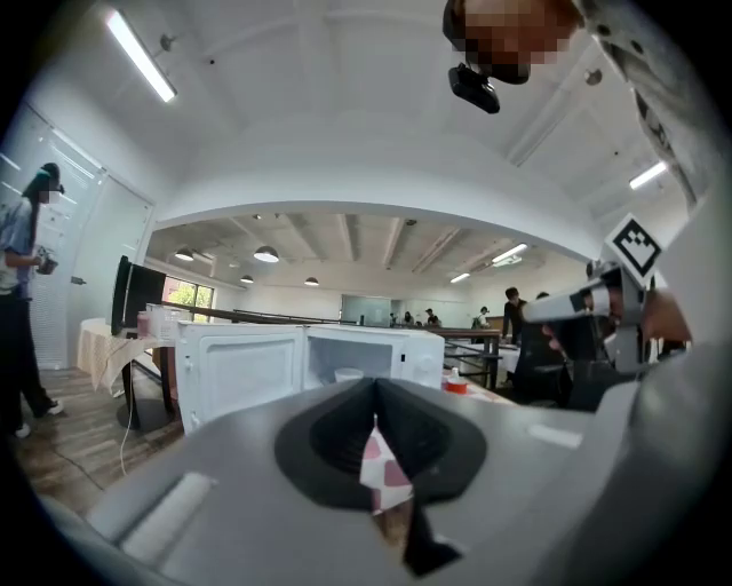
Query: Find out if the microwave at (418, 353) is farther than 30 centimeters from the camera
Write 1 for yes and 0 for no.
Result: 1
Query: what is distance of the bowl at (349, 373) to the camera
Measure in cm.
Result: Depth: 56.2 centimeters.
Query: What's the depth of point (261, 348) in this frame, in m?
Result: Maybe 0.380 meters.
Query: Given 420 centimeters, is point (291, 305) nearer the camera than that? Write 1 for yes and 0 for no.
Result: 0
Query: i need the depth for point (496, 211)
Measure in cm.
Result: Approximately 160.7 centimeters.
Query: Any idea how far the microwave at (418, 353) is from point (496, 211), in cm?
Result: It comes to 207.9 centimeters.
